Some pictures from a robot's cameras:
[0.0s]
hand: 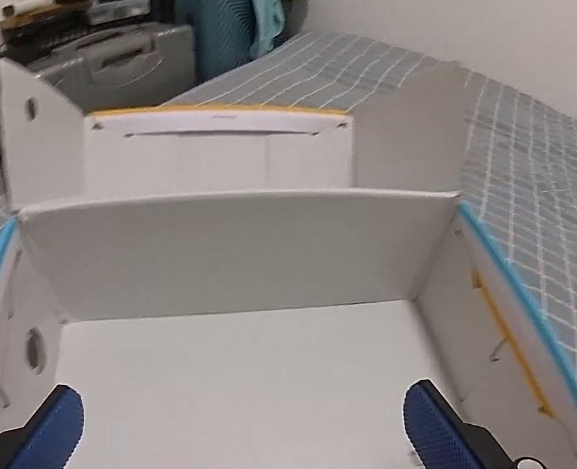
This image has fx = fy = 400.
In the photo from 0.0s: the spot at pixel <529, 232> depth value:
52.8 centimetres
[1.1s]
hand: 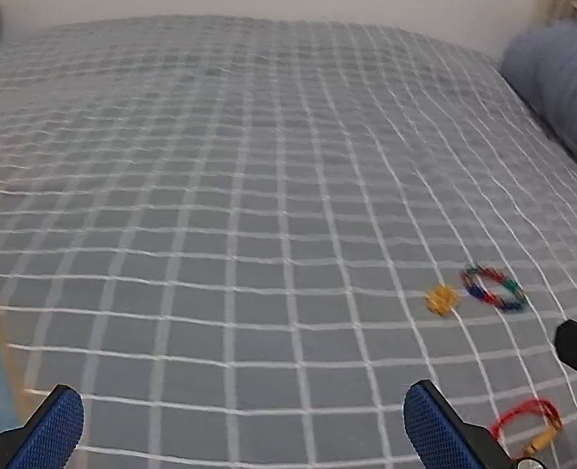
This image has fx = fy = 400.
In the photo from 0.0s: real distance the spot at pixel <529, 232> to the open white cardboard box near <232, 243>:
47.3 centimetres
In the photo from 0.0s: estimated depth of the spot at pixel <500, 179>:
65.9 centimetres
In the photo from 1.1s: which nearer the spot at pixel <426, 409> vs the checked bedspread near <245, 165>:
the spot at pixel <426, 409>
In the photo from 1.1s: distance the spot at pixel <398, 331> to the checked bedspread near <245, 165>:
28.6 centimetres
